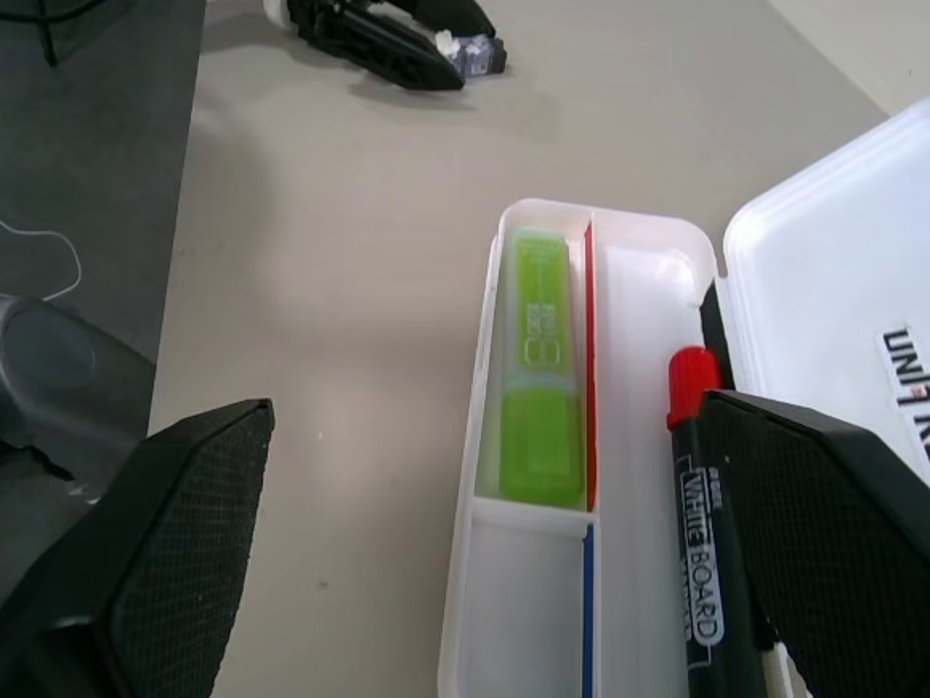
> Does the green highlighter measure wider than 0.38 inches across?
Yes
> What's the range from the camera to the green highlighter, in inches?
Roughly 7.9 inches
